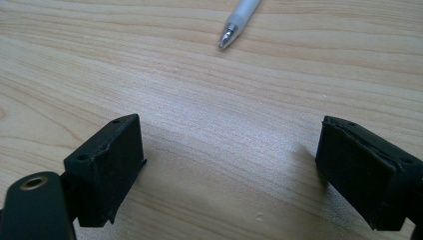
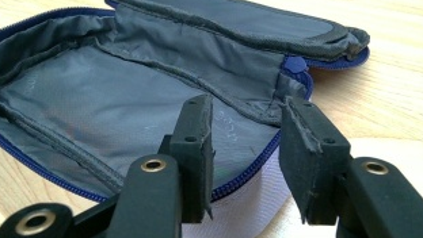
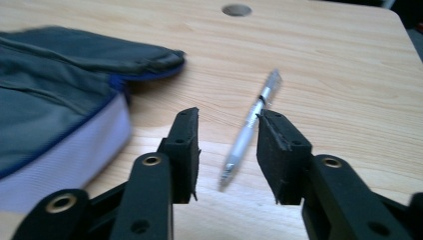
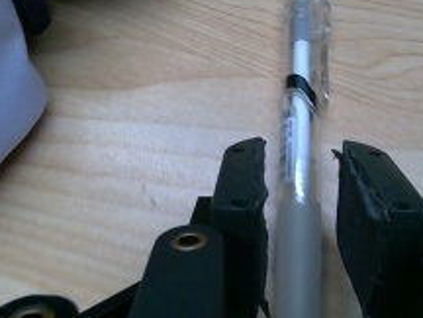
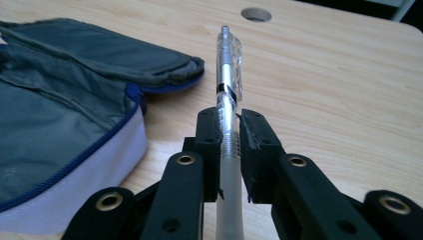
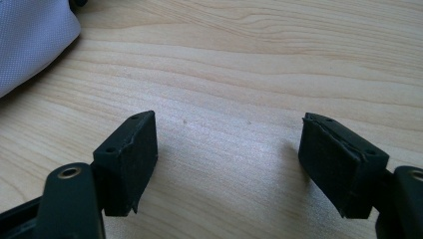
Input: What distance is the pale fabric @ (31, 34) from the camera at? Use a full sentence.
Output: The estimated depth of the pale fabric @ (31, 34) from the camera is 110 mm.
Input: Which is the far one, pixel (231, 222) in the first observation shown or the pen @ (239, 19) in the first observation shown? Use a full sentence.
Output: Given pixel (231, 222) in the first observation shown and the pen @ (239, 19) in the first observation shown, the farther one from the lens is the pen @ (239, 19) in the first observation shown.
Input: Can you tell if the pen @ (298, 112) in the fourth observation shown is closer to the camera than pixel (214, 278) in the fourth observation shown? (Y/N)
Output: N.
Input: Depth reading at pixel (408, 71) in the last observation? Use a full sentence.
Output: In camera coordinates, pixel (408, 71) in the last observation has a depth of 131 mm.
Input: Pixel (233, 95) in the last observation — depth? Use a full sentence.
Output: The depth of pixel (233, 95) in the last observation is 121 mm.
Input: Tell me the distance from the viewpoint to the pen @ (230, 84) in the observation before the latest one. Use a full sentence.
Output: The camera depth at the pen @ (230, 84) in the observation before the latest one is 132 mm.
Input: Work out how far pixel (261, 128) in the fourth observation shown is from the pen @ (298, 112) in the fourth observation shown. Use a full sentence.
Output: Measured point to point, pixel (261, 128) in the fourth observation shown and the pen @ (298, 112) in the fourth observation shown are 23 mm apart.
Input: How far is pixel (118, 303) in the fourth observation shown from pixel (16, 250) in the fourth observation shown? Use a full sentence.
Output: The direct distance between pixel (118, 303) in the fourth observation shown and pixel (16, 250) in the fourth observation shown works out to 64 mm.
